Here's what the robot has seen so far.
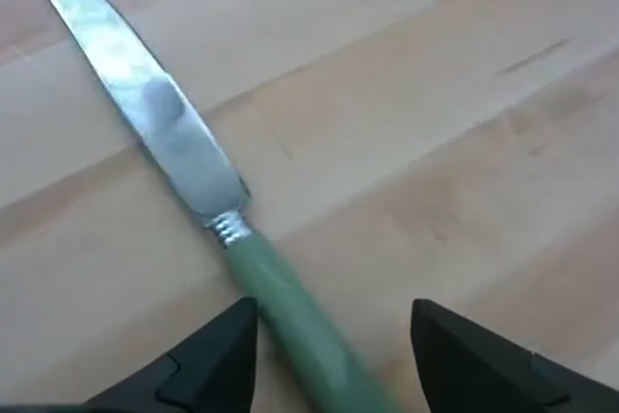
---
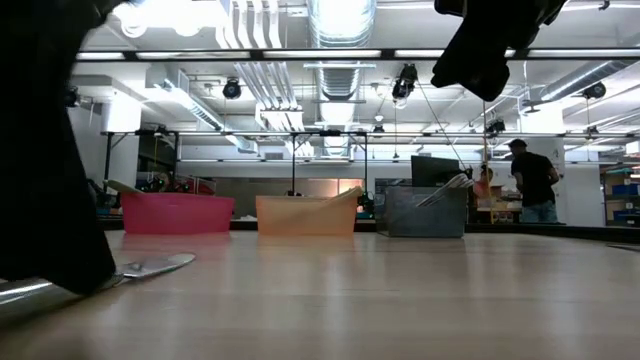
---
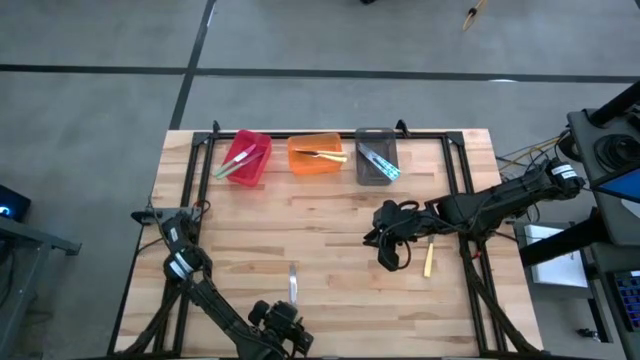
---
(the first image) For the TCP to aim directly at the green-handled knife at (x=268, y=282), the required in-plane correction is 2 centimetres left and 1 centimetre up.
